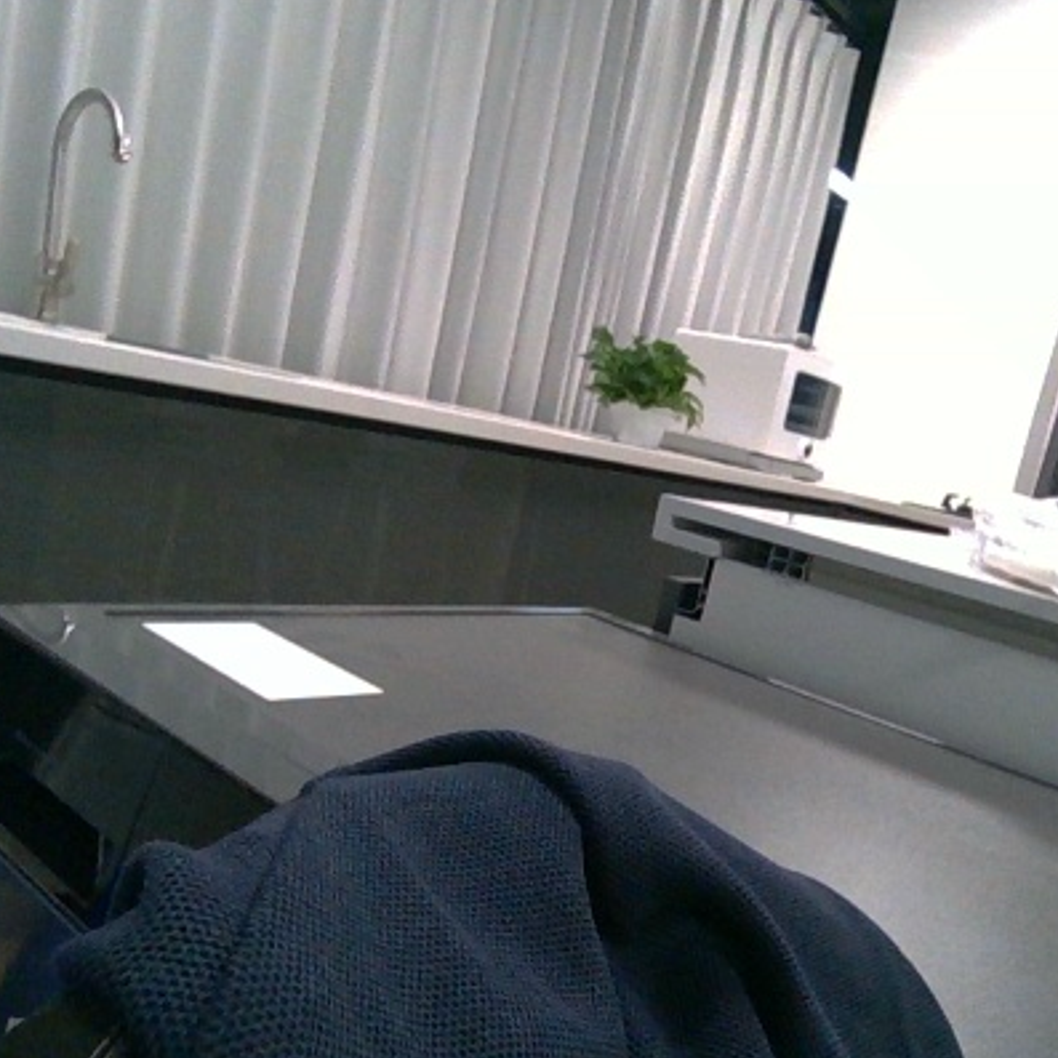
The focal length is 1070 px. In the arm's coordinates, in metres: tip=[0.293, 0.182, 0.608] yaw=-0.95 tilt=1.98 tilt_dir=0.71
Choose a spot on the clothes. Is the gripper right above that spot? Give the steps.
Clothes: at (523, 1014)
Where the gripper would land: (640, 1044)
Offset right in the image ≈ -0.013 m
Offset up in the image ≈ -0.009 m (as if seen from straight overhead; perspective puts the point's pixel above the landing spot)
Image right, in the arm's axes = (cos(yaw), sin(yaw)) = (cos(-0.95), sin(-0.95)) = (0.582, -0.813)
Image up, in the arm's axes = (-sin(yaw), cos(yaw)) = (0.813, 0.582)
Move = offset right × image right + offset up × image up = -0.013 × (0.582, -0.813) + (-0.009) × (0.813, 0.582) = (-0.015, 0.005) m
Target = tip + move = (0.293, 0.182) + (-0.015, 0.005) = (0.278, 0.187) m
Length of the move = √((-0.015)² + 0.005²) = 0.016 m
Lined up (within 0.02 m)? 0.016 < 0.02, so yes
